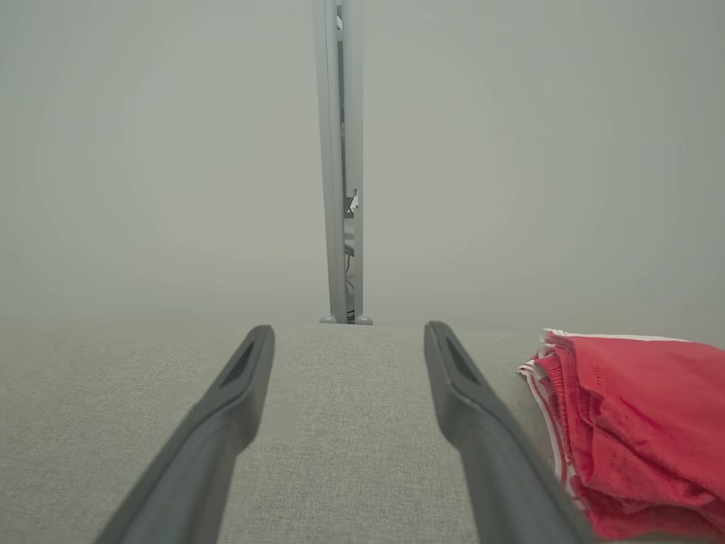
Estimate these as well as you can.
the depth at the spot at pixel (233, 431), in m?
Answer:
0.073 meters
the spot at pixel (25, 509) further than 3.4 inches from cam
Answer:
Yep
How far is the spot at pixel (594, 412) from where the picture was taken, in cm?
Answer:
22.0 centimeters
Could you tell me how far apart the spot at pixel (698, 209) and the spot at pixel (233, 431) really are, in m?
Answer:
0.857 meters
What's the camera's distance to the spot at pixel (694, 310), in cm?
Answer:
71.9 centimeters
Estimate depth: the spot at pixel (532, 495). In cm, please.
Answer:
5.9 centimeters
